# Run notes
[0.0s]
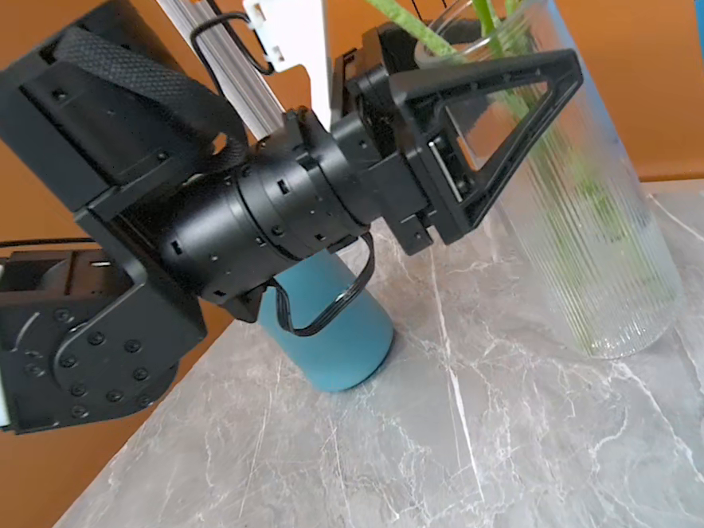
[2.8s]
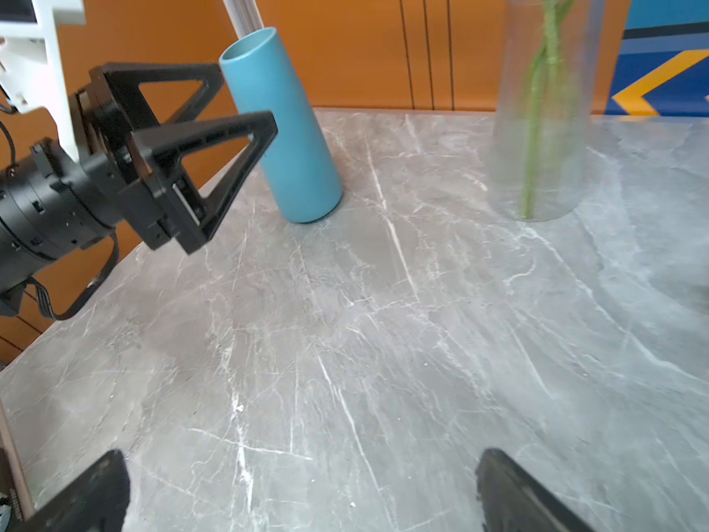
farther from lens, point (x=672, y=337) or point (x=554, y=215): point (x=554, y=215)
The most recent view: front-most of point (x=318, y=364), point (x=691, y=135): point (x=318, y=364)
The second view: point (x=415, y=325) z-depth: 36 cm
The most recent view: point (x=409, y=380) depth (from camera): 32 cm
